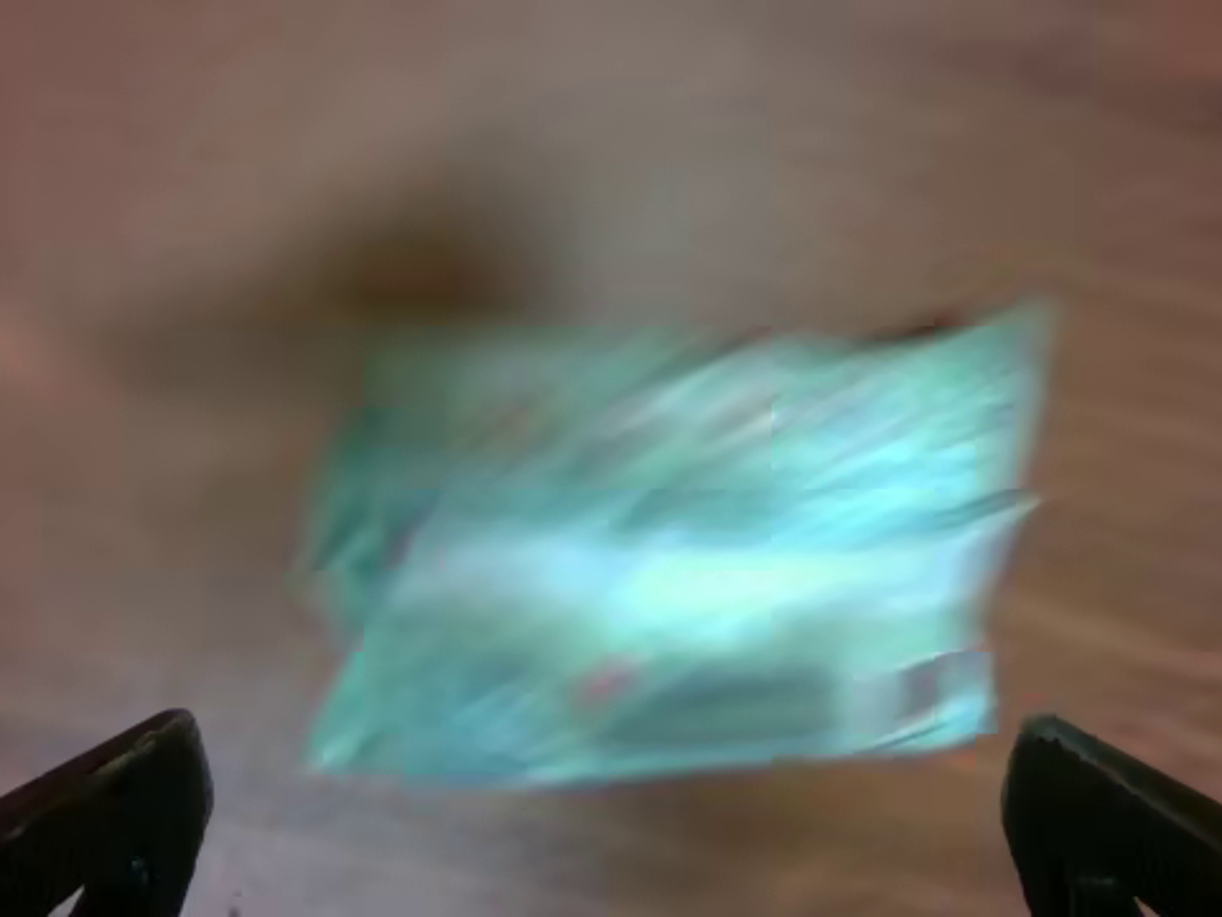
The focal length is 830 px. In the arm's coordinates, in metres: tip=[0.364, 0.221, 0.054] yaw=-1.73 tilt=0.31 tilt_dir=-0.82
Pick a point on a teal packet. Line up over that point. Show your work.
Teal packet: at (663, 536)
Going straight down, the gripper lands at: (537, 584)
Gap right in the picture ≈ 0.024 m
Gap up in the picture ≈ 0.008 m
Picture right, in the arm's axes = (cos(yaw), sin(yaw)) = (cos(-1.73), sin(-1.73)) = (-0.159, -0.987)
Picture up, in the arm's axes = (-sin(yaw), cos(yaw)) = (0.987, -0.159)
Move = gap right * picture right + gap up * picture up = 0.024 * (-0.159, -0.987) + 0.008 * (0.987, -0.159) = (0.004, -0.025) m
New position = tip + move = (0.364, 0.221) + (0.004, -0.025) = (0.368, 0.196) m
Length of the move = sqrt(0.004^2 + (-0.025)^2) = 0.025 m
Lined up before the move (within 0.02 m)? 0.025 >= 0.02, so no
